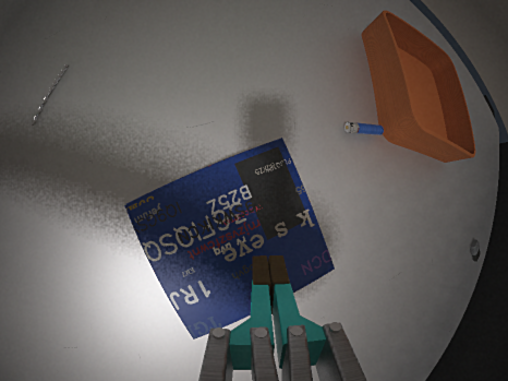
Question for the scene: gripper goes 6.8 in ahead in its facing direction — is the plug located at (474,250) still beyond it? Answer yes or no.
No.

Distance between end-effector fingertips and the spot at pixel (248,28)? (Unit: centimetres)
22.0 cm.

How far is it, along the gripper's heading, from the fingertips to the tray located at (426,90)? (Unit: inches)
6.1 in.

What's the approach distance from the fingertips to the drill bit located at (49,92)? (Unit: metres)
0.057 m.

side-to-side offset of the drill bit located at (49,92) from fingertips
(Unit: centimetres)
Left 20.3 cm.

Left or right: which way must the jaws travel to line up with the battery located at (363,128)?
Right.

